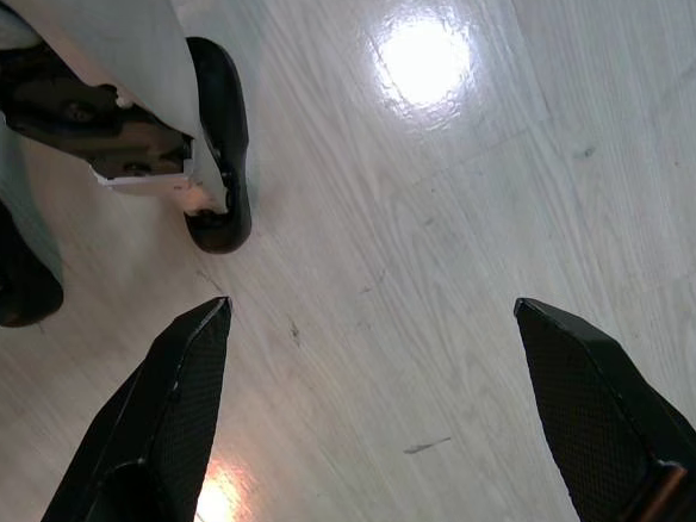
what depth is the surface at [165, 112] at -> I'd say 20.9 centimeters.
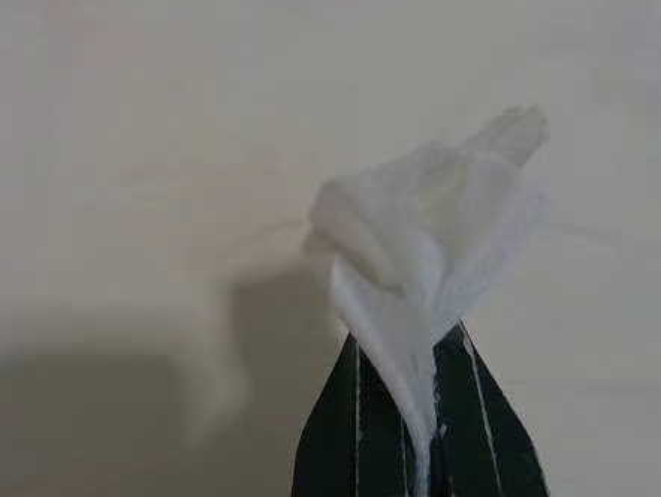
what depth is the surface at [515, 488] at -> I'd say 6.5 centimeters.
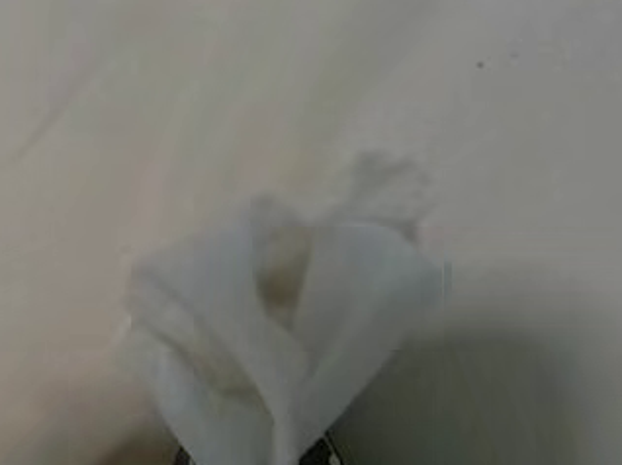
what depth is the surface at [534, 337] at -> I'd say 10.2 centimeters.
